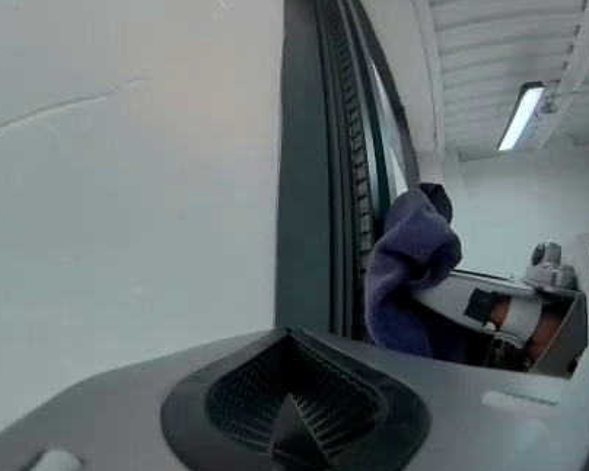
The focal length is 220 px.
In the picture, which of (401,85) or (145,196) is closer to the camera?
(145,196)

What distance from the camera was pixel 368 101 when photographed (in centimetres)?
21.1

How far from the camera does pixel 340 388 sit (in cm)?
7.3

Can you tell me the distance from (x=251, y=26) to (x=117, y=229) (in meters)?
0.262

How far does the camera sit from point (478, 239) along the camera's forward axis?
8.085 ft

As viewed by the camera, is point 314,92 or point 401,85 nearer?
point 314,92

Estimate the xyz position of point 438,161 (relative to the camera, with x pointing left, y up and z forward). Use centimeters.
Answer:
(-198.9, 100.4, 265.5)

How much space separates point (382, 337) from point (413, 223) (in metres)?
0.074

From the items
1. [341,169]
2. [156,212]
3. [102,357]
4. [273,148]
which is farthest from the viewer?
[273,148]

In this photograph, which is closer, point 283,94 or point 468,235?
point 283,94

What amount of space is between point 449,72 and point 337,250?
242.4cm

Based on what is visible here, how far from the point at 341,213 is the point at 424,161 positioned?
10.564 ft

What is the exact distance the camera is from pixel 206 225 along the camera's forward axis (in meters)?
0.139

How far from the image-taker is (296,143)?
0.203 meters

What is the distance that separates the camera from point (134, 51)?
0.092m

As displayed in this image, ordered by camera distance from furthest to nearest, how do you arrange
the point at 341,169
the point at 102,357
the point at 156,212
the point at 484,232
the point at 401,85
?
the point at 484,232, the point at 401,85, the point at 341,169, the point at 156,212, the point at 102,357

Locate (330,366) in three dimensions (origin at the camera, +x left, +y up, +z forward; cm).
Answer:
(-1.4, -5.0, 7.8)

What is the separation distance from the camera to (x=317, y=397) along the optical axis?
0.276ft

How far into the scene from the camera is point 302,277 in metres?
0.180

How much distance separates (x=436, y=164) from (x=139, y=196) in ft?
11.143

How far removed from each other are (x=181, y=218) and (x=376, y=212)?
147 millimetres

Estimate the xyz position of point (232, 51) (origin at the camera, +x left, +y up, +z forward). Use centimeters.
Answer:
(5.7, 17.5, 16.5)

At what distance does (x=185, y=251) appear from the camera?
0.125m
